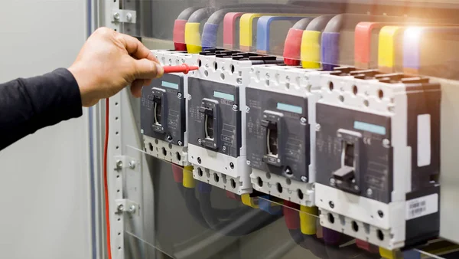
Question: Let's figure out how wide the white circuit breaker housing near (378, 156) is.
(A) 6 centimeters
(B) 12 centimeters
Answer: B

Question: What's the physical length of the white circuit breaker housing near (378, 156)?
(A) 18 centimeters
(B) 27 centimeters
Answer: A

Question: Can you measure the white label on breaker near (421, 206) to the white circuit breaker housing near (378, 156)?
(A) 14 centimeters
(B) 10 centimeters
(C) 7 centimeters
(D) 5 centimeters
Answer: C

